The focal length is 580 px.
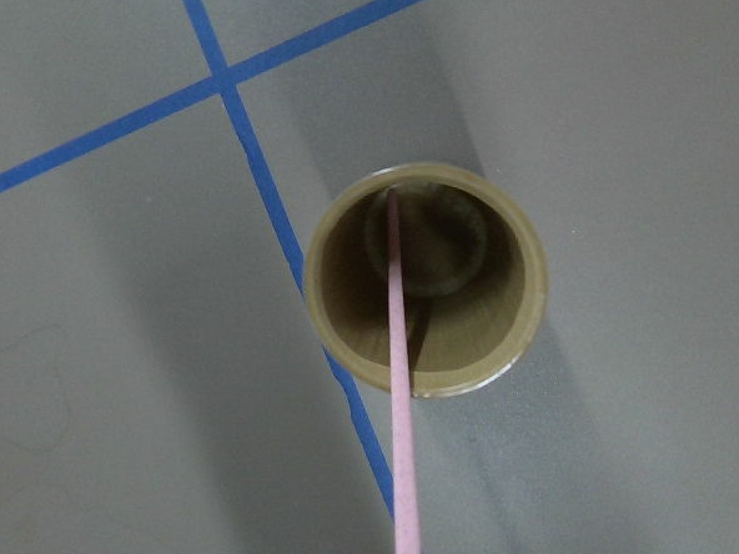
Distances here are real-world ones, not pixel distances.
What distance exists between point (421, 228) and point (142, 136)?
0.168 metres

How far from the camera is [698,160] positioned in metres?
0.303

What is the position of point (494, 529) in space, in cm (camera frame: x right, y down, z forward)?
(7.4, 14.9, 34.0)

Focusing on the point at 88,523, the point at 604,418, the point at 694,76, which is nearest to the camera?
the point at 694,76

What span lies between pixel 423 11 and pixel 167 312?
0.222 meters

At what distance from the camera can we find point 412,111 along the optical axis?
0.314m

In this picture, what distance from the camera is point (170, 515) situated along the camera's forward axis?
359mm

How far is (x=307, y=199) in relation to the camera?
32.6 cm

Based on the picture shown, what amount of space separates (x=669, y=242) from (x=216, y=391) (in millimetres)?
269

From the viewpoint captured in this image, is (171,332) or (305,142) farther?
(171,332)

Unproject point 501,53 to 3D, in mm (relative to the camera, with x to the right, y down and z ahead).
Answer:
(69, -118, 306)

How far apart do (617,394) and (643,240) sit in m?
0.087

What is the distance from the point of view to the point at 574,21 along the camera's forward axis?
0.301 meters

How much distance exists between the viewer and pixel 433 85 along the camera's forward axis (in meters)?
0.311

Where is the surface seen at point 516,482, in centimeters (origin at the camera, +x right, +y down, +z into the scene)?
(8.5, 11.9, 33.5)

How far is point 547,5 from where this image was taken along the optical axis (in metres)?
0.301

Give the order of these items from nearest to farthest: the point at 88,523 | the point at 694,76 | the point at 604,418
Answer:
the point at 694,76
the point at 604,418
the point at 88,523

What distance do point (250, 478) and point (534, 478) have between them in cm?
16.9

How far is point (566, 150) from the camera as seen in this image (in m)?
0.309

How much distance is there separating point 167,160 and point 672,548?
0.366m

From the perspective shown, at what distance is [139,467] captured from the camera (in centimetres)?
35.7

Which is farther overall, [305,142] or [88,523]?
[88,523]
